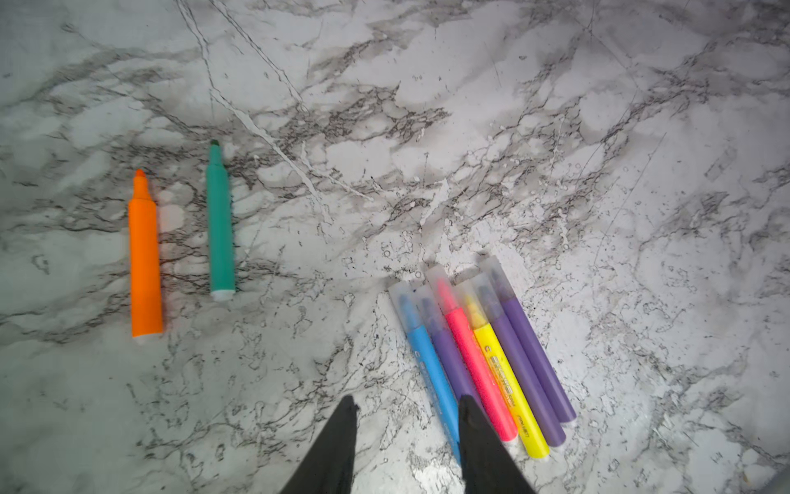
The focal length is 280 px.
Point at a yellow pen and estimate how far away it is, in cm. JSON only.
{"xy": [530, 434], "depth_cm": 20.0}
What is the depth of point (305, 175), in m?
0.23
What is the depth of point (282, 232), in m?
0.22
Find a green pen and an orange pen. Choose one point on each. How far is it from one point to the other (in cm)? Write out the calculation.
Green pen: pixel (218, 186), depth ≈ 21.1 cm
Orange pen: pixel (144, 245), depth ≈ 19.5 cm
Gap across the image ≈ 6.0 cm
Depth gap = 21.1 − 19.5 = 1.6 cm
Distance = √(gap across the image² + depth gap²) = √(6.0² + 1.6²) = 6.2 cm
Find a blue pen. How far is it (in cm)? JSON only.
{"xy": [401, 295], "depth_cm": 21.3}
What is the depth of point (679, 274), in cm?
26.0
